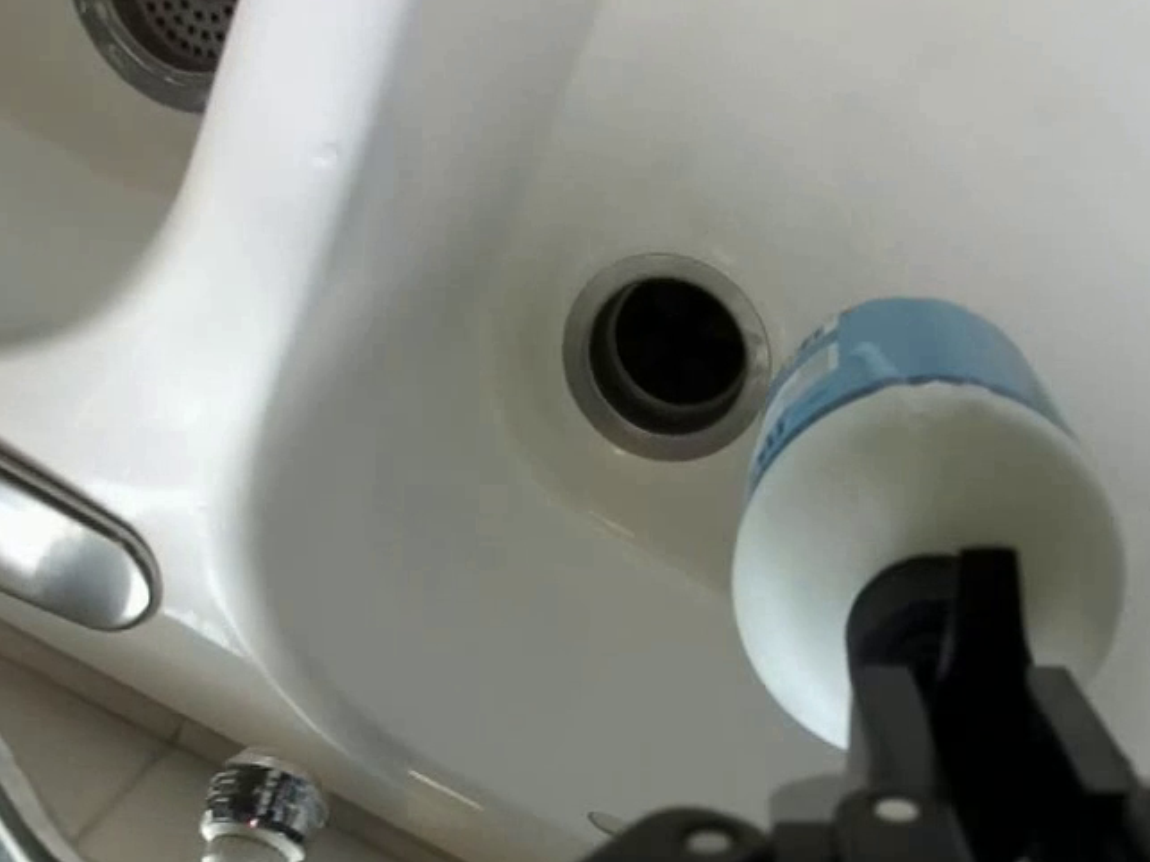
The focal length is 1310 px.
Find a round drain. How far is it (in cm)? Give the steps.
Location: (664, 329)
Endpoints: (666, 256), (666, 458)
Apparent size = 458 - 256 = 202 px
Actual size: about 11.1 cm
Depth = focal length * actual size / apparent size = 1310 * 11.1 / 202 = 72.0 cm
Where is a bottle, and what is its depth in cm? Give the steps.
Location: (918, 458)
Endpoints: (733, 556), (1086, 463)
Apparent size = sqrt((1086 - 733)^2 + (556 - 463)^2) = 365 px
Actual size: about 5.4 cm
Depth = focal length * actual size / apparent size = 1310 * 5.4 / 365 = 19.4 cm
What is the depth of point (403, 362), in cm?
65.7
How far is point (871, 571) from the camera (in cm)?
18.9
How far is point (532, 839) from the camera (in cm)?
56.4
